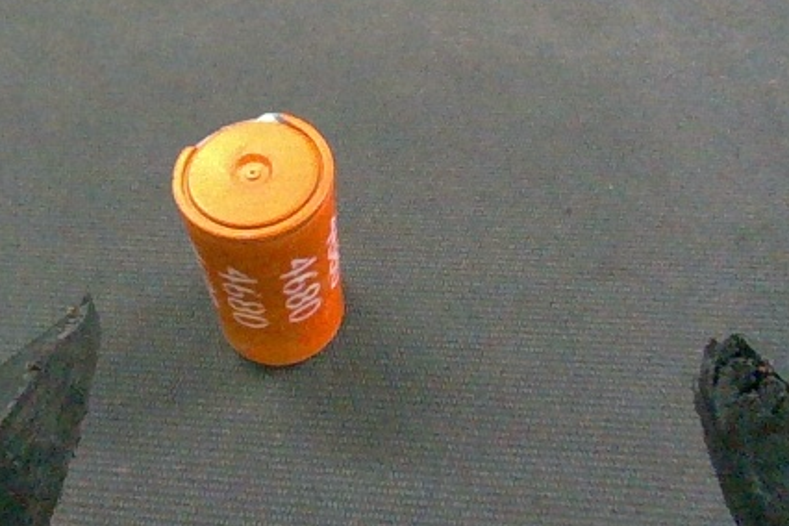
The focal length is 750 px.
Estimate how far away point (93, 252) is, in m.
0.298
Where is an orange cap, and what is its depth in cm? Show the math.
Location: (260, 243)
Edge pixels: (202, 266), (336, 217)
Apparent span = sqrt((336 - 202)^2 + (266 - 217)^2) = 143 px
Physical span: about 4.1 cm
Depth = focal length * physical span / apparent span = 750 * 4.1 / 143 = 21.5 cm
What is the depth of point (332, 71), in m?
0.368
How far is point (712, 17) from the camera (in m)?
0.382
